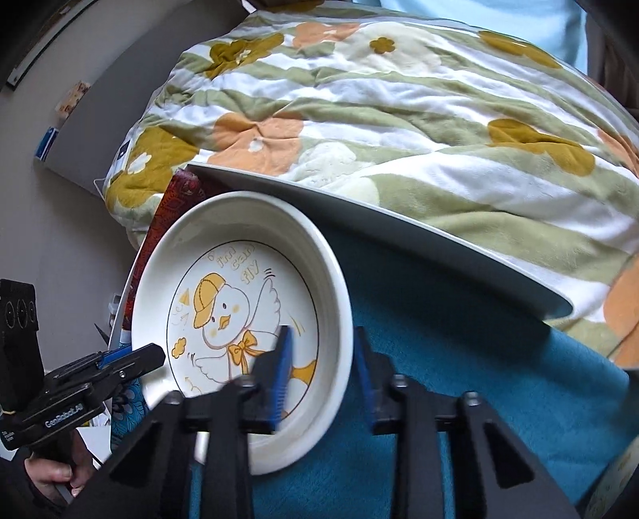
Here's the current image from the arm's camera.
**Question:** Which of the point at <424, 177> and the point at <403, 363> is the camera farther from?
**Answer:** the point at <424, 177>

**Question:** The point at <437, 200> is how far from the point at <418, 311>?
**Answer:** about 0.245 metres

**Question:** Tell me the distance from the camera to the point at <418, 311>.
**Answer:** about 0.119 metres

